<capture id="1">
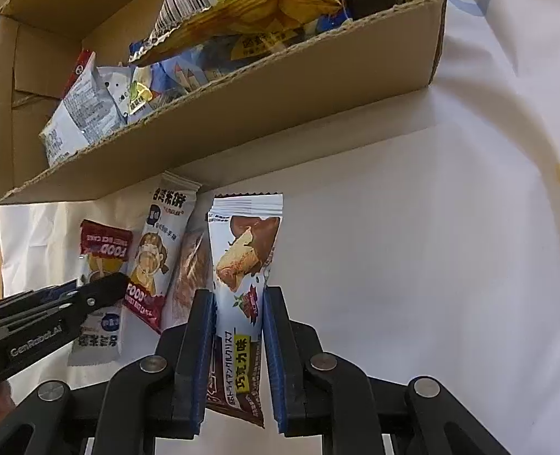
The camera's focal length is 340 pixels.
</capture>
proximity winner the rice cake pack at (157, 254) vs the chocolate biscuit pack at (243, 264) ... the chocolate biscuit pack
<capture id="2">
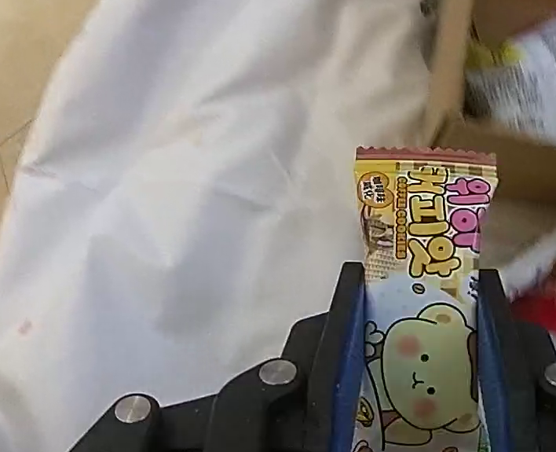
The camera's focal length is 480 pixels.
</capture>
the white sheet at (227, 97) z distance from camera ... 279 mm
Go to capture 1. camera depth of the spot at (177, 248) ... 196 mm
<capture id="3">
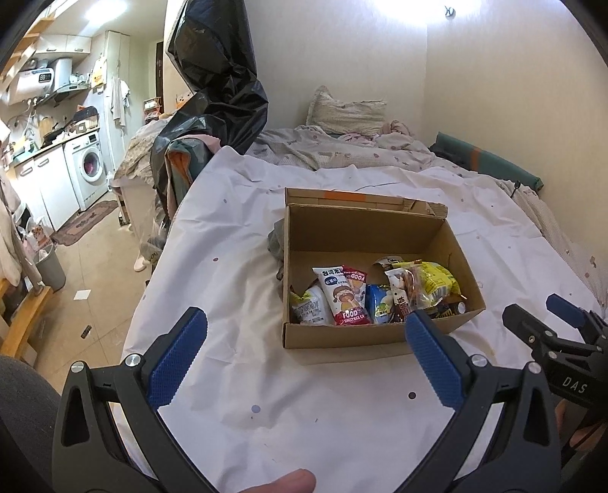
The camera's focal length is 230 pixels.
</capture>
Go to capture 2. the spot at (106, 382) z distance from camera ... 217 mm
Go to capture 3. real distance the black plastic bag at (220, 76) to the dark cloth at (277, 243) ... 889 mm
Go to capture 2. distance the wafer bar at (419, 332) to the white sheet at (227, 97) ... 211 mm
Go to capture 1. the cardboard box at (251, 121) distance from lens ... 158 mm
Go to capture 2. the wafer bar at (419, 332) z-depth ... 104 mm
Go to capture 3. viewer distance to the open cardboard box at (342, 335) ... 250 mm
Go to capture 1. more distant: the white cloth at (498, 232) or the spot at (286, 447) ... the spot at (286, 447)
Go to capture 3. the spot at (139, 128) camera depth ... 2427 mm
